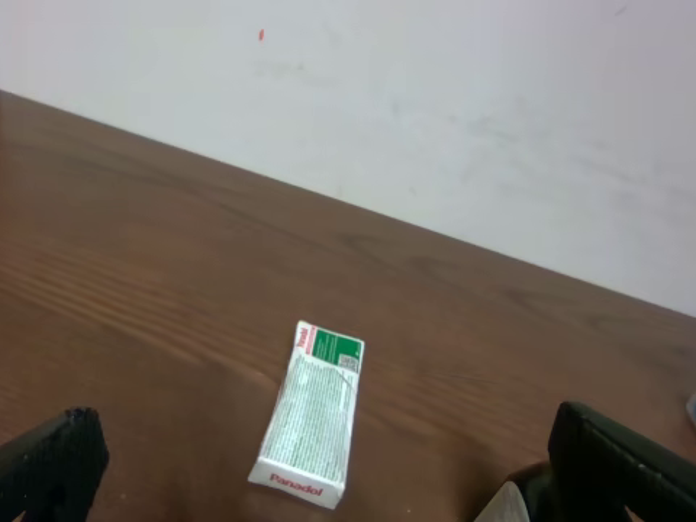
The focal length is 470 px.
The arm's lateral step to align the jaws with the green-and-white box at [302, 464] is 0.8 centimetres to the left.
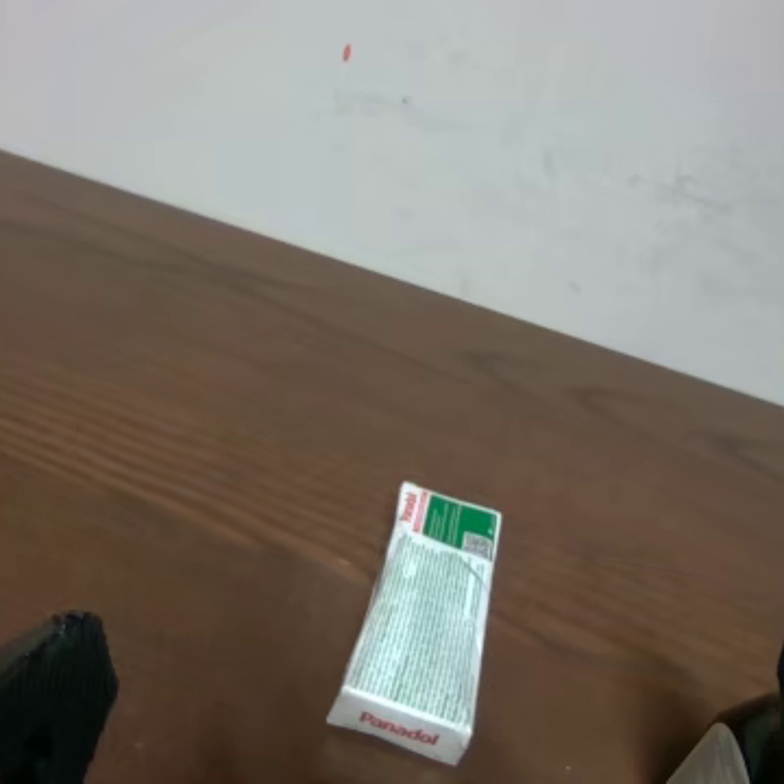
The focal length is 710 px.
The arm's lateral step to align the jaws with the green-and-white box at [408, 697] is 0.8 centimetres to the left.
